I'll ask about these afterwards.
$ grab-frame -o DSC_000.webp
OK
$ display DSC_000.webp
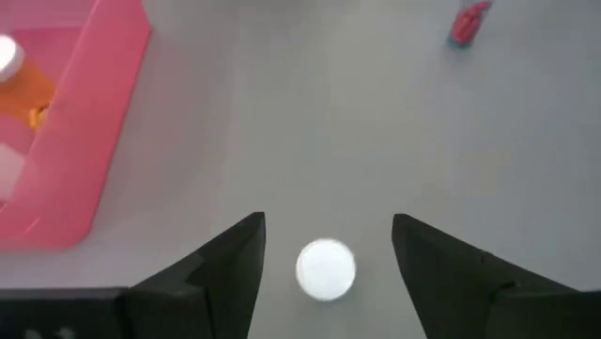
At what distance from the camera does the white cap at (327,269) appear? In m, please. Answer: Roughly 0.134 m
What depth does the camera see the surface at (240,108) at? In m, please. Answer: Roughly 0.246 m
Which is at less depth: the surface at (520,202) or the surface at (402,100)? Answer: The surface at (520,202)
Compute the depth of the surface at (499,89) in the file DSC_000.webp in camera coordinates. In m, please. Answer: Roughly 0.239 m
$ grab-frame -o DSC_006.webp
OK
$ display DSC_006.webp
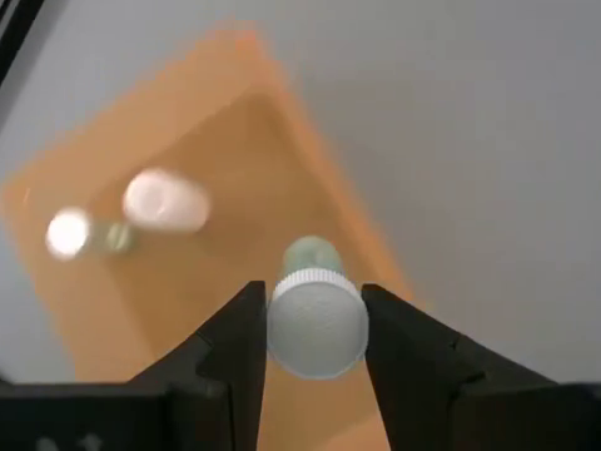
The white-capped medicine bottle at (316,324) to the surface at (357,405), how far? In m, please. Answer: Roughly 0.205 m
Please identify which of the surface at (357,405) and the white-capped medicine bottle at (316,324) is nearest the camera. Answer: The white-capped medicine bottle at (316,324)
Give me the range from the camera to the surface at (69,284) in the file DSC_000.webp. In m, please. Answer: Roughly 0.192 m
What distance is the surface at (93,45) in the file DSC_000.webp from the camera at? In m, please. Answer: Roughly 0.217 m
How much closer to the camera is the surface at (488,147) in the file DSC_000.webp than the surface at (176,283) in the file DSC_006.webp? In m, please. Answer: 0.072 m
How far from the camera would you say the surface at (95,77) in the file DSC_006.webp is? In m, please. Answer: Roughly 0.308 m
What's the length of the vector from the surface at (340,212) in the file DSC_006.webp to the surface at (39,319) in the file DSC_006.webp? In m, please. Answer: Roughly 0.247 m
